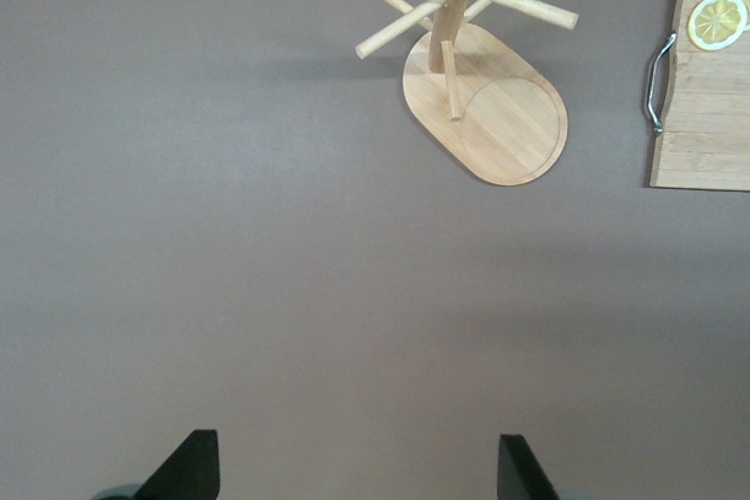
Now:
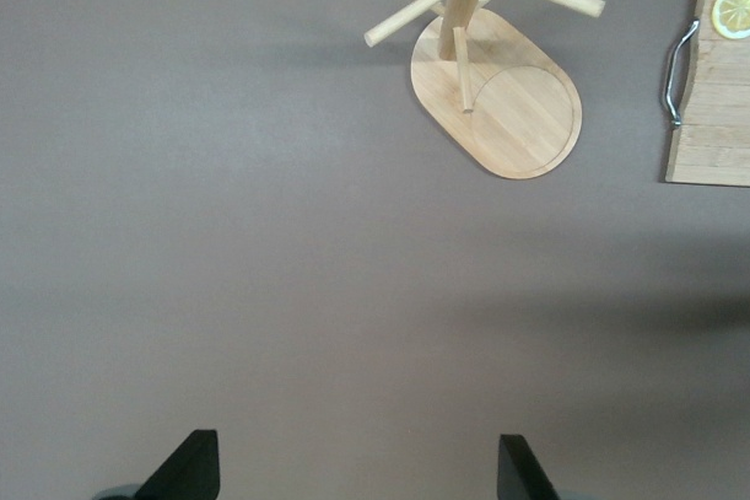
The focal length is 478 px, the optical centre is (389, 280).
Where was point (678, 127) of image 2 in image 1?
[660, 134]
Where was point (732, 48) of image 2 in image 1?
[708, 59]
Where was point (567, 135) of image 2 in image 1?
[554, 143]
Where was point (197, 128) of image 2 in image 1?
[197, 140]
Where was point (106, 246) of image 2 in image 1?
[109, 255]
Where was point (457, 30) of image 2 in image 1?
[444, 43]
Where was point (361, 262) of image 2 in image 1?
[357, 267]
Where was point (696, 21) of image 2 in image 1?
[674, 34]
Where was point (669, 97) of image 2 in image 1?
[650, 106]
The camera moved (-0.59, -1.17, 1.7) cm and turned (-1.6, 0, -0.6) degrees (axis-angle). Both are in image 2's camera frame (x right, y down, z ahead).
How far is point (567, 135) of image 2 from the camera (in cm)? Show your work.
In image 1: (554, 143)
Lens distortion: small
Without the rotation = (554, 143) rotated by (1.6, 0, 0.6) degrees = (557, 130)
Parallax in x = 557 - 567 = -10 px
Pixels from centre = 557 - 389 = 168 px
Depth = (focal length · move right - pixels from centre · move ahead) / parallax = (478 · (-0.59) - 168 · 1.7) / (-10) = (-282.02 - 285.6) / (-10) = -567.62 / (-10) = 56.8 cm
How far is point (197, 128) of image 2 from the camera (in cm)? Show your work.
In image 1: (197, 140)
Lens distortion: small
Without the rotation = (197, 140) rotated by (1.6, 0, 0.6) degrees = (197, 123)
Parallax in y = 123 - 128 = -5 px, too small to triangulate
Depth ≈ 57.9 cm
